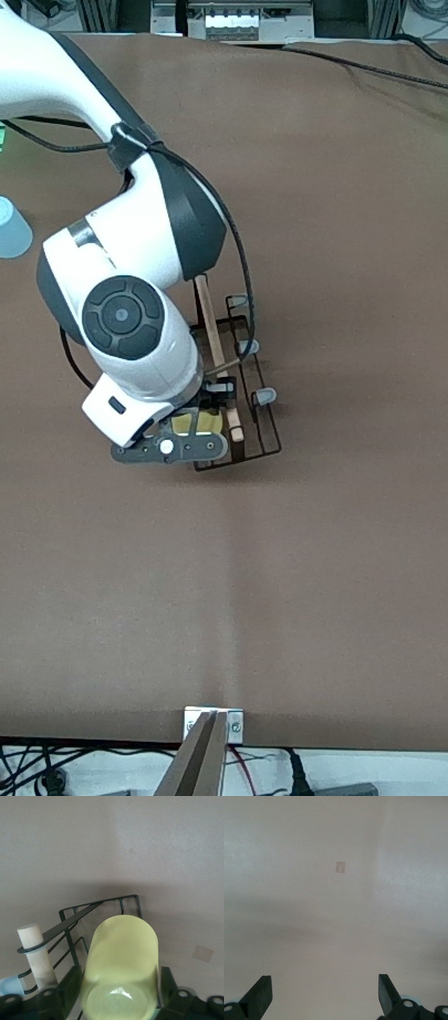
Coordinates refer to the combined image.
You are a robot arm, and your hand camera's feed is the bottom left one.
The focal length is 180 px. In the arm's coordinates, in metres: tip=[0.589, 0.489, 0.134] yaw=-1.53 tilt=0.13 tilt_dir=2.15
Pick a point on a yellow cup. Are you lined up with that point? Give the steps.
Yellow cup: pixel (120, 950)
Going straight down, the gripper lands at: (122, 974)
Gap right in the image ≈ 0.000 m
Gap up in the image ≈ 0.026 m
Image right, in the arm's axes = (cos(yaw), sin(yaw)) = (cos(-1.53), sin(-1.53)) = (0.041, -0.999)
Image up, in the arm's axes = (-sin(yaw), cos(yaw)) = (0.999, 0.041)
Move = gap right · image right + gap up · image up = 0.000 · (0.041, -0.999) + 0.026 · (0.999, 0.041) = (0.026, 0.001) m
Goal = tip + move = (0.589, 0.489) + (0.026, 0.001) = (0.615, 0.490) m
Distance to move = √(0.026² + 0.001²) = 0.026 m
Lined up (within 0.02 m)? 0.026 ≥ 0.02, so no
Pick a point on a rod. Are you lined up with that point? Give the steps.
Rod: pixel (41, 966)
Going straight down, the gripper lands at: (122, 974)
Gap right in the image ≈ -0.052 m
Gap up in the image ≈ 0.026 m
Image right, in the arm's axes = (cos(yaw), sin(yaw)) = (cos(-1.53), sin(-1.53)) = (0.041, -0.999)
Image up, in the arm's axes = (-sin(yaw), cos(yaw)) = (0.999, 0.041)
Move = gap right · image right + gap up · image up = -0.052 · (0.041, -0.999) + 0.026 · (0.999, 0.041) = (0.024, 0.053) m
Goal = tip + move = (0.589, 0.489) + (0.024, 0.053) = (0.613, 0.542) m
Distance to move = √(0.024² + 0.053²) = 0.058 m
Lined up (within 0.02 m)? 0.058 ≥ 0.02, so no
